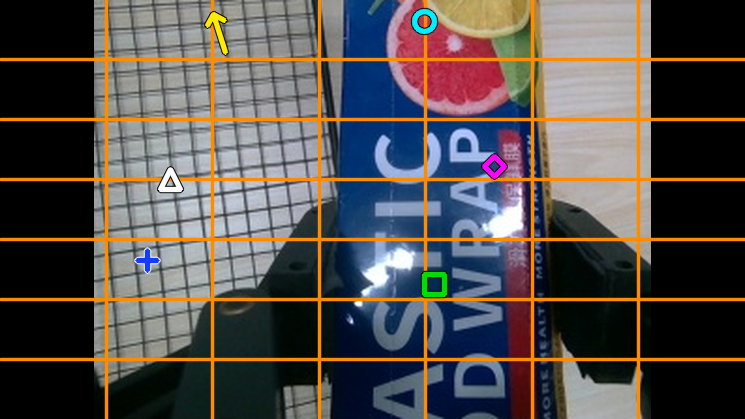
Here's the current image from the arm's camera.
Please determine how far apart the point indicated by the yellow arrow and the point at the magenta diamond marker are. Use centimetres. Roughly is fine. 24
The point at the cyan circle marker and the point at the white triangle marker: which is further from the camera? point at the white triangle marker
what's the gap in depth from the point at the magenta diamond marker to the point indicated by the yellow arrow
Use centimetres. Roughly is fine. 18
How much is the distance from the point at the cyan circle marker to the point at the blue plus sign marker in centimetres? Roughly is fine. 22
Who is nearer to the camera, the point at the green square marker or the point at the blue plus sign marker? point at the green square marker
